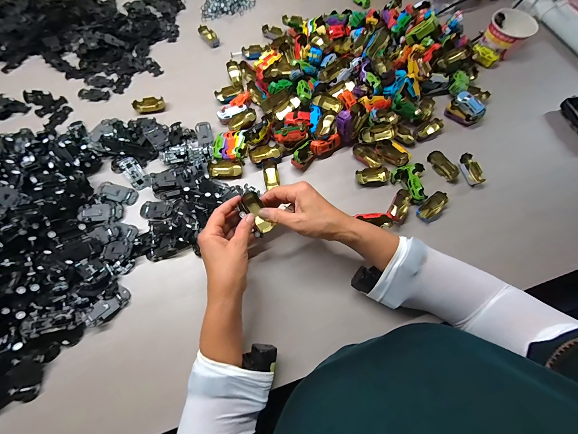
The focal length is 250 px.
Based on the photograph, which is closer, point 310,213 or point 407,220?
point 310,213

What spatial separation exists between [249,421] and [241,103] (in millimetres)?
533

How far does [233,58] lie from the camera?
0.598 metres

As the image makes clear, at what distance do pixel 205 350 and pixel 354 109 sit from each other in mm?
471

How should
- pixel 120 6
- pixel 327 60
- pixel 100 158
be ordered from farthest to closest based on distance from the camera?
pixel 120 6 → pixel 327 60 → pixel 100 158

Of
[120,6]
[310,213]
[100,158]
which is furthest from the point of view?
[120,6]

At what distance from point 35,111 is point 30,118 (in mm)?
20

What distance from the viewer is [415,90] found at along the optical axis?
1.741ft

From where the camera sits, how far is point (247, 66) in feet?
1.892

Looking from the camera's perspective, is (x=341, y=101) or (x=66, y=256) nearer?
(x=66, y=256)

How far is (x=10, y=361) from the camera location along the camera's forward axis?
34.0cm

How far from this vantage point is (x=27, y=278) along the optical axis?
375mm

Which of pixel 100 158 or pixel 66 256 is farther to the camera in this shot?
pixel 100 158

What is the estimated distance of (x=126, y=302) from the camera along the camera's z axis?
393 mm

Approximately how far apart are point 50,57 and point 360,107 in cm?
72.6

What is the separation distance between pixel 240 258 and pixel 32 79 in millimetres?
677

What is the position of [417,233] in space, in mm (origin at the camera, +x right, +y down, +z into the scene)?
(231, 30, 446)

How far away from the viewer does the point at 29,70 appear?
57.3 centimetres

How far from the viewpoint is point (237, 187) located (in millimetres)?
449

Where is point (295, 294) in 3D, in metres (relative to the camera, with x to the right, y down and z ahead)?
(0.011, 0.131, 0.419)

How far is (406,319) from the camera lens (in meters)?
0.378

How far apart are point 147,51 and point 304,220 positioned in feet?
2.010

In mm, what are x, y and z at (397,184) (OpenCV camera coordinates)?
(209, -62, 476)
